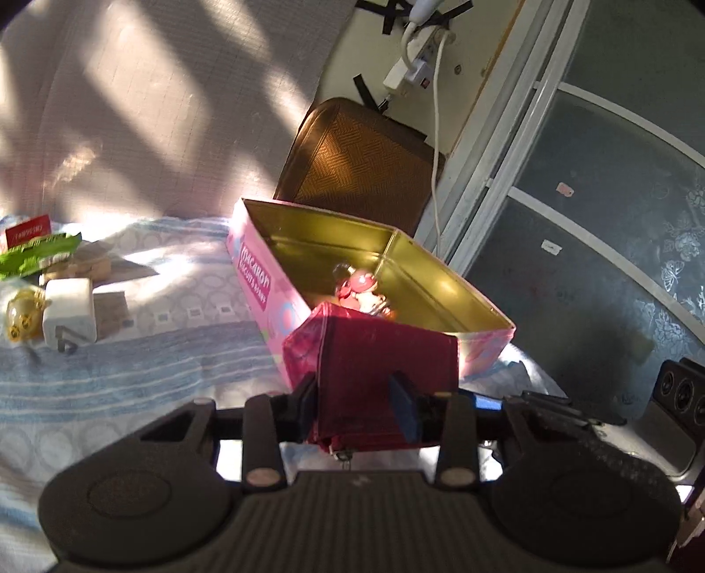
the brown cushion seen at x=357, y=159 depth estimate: 50.8 cm
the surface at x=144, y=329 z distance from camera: 23.6 cm
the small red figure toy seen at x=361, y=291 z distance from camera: 36.2 cm
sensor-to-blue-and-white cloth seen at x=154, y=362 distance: 21.4 cm
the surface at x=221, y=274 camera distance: 36.8 cm
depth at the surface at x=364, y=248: 60.2 cm
